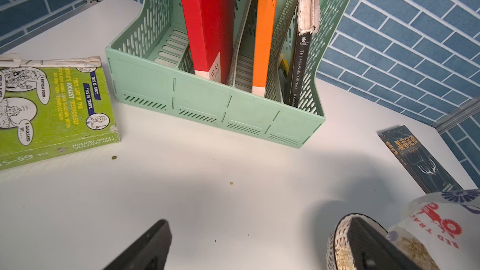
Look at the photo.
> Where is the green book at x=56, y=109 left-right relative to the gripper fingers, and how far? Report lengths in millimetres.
For the green book at x=56, y=109: 244 millimetres left.
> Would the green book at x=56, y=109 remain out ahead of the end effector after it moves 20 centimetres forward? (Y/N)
N
